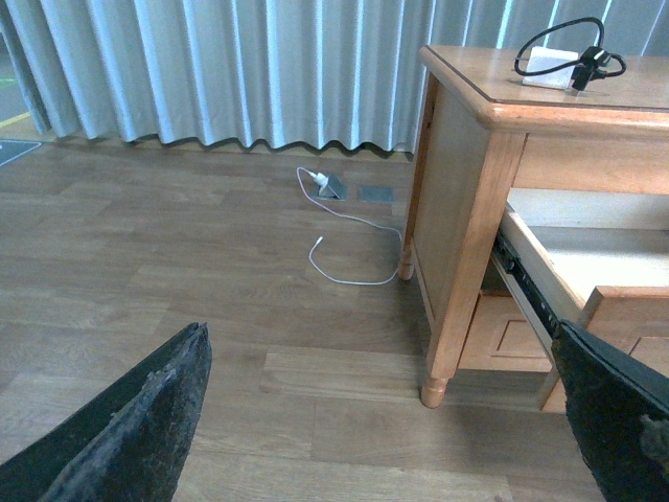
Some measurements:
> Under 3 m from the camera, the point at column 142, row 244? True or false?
True
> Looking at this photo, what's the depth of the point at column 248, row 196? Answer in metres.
1.4 m
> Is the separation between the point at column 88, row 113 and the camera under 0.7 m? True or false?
False
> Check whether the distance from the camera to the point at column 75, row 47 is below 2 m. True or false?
True
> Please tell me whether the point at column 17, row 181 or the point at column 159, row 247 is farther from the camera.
The point at column 17, row 181
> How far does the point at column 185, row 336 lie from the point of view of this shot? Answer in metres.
0.1 m
